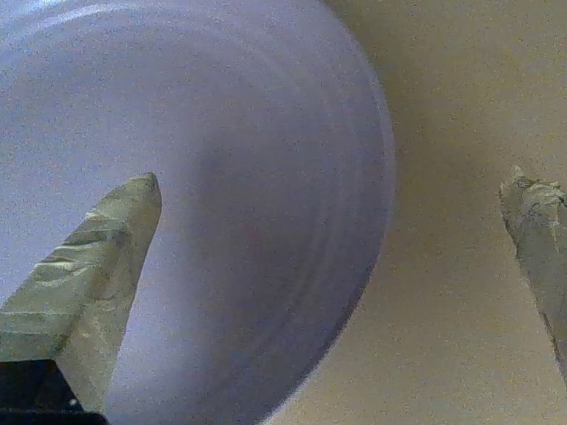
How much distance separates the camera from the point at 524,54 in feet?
0.591

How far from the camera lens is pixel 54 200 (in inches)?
6.94

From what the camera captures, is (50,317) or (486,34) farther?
(486,34)

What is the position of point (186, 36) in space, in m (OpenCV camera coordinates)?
(-0.041, -0.075, 0.200)

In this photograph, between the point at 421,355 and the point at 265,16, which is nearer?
the point at 421,355

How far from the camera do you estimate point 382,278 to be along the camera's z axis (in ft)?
0.495

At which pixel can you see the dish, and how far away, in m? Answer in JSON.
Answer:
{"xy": [120, 93], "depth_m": 0.194}

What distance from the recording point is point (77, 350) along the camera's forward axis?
0.081 meters

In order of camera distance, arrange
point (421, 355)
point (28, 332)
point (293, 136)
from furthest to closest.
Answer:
point (293, 136), point (421, 355), point (28, 332)

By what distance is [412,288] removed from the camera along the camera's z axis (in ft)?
0.486

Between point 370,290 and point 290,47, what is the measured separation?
0.099 meters

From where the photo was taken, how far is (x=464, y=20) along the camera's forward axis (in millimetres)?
191

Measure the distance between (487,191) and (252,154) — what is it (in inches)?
3.34

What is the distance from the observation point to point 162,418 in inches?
5.42

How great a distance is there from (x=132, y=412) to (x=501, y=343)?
0.368 ft

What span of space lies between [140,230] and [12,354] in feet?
0.137

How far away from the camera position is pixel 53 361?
7.4cm

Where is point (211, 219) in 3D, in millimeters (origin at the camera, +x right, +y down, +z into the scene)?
(-25, 2, 166)
